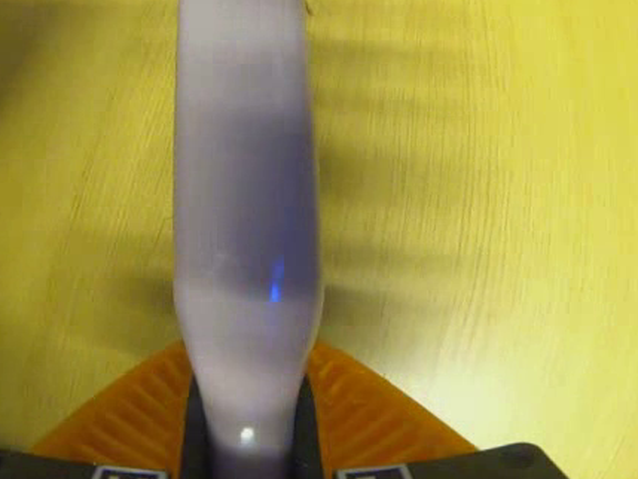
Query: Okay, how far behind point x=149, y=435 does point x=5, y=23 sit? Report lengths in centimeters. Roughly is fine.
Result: 14 cm
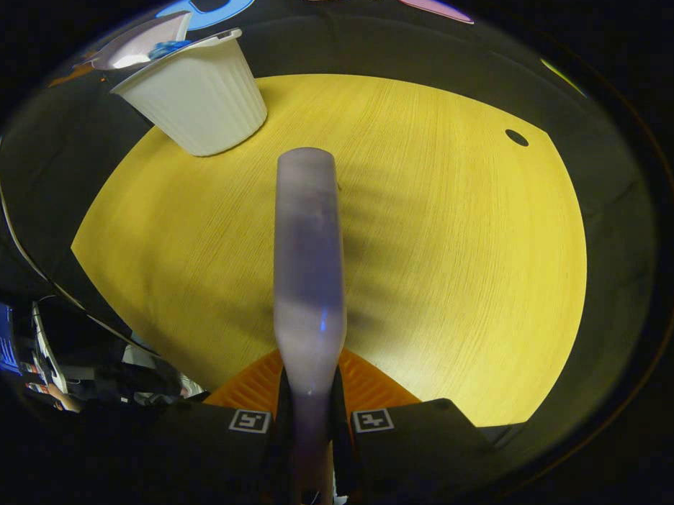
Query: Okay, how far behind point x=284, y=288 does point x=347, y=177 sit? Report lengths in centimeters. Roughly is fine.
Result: 14 cm
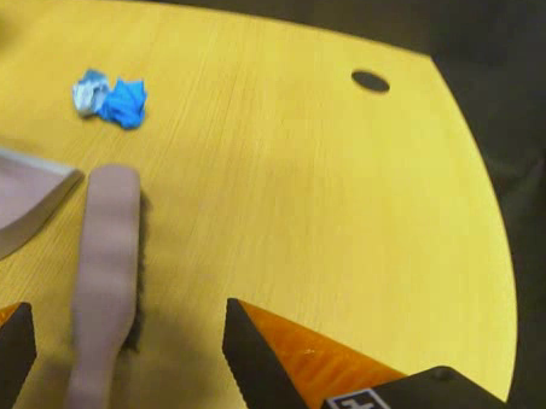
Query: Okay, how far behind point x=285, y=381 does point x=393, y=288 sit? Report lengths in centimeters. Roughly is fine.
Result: 22 cm
